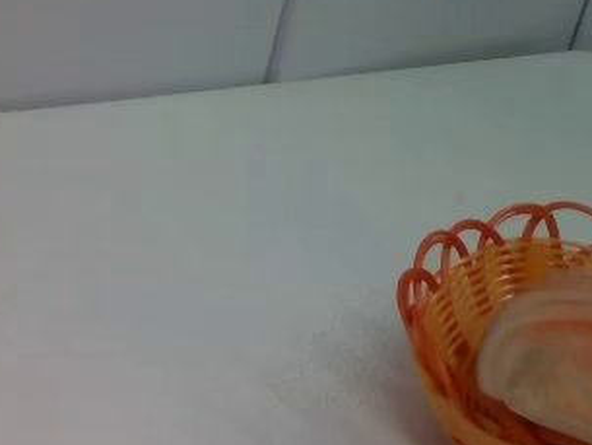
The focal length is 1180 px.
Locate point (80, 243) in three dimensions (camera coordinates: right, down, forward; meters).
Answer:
(-0.079, 0.008, 0.446)

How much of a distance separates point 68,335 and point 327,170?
208 millimetres

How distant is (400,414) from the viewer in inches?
15.60

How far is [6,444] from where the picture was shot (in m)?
0.338

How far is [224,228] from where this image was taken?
48.7 cm

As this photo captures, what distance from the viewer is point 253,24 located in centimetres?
63.6

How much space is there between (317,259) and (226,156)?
0.310 ft

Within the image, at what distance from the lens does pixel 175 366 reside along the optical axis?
0.391 m

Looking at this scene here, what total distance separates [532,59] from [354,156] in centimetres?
32.7

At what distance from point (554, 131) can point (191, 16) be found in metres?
0.251

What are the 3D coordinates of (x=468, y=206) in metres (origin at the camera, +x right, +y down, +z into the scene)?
(0.084, -0.007, 0.573)

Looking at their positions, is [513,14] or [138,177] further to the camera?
[513,14]

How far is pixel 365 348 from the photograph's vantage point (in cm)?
42.8

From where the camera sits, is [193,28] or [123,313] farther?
[193,28]

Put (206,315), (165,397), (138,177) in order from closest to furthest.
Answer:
(165,397) < (206,315) < (138,177)

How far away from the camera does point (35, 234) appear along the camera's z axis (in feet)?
1.464

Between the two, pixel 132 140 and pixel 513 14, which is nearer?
pixel 132 140

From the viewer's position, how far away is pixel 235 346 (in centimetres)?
40.9

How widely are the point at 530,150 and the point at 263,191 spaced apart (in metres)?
0.209

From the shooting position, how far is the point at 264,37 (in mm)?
648

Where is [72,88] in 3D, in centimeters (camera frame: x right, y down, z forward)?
(-10.5, -6.3, 56.2)

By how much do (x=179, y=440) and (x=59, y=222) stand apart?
0.434 feet

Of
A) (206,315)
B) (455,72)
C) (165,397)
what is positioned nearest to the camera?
(165,397)
